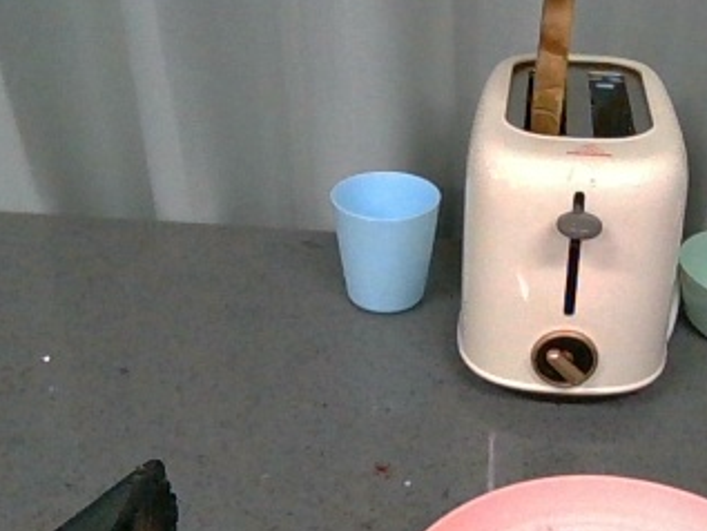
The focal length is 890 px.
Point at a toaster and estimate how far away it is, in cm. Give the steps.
Location: (572, 210)
Edges: (465, 219), (681, 232)
Span in pixels = √((681 - 465)² + (232 - 219)²) = 216 px
Real span ≈ 12.6 cm
Distance from the camera = focal length × real span / span in pixels = 890 × 12.6 / 216 = 51.9 cm
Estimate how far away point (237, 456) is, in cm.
52.1
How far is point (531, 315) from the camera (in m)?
0.53
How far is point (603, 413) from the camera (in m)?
0.57
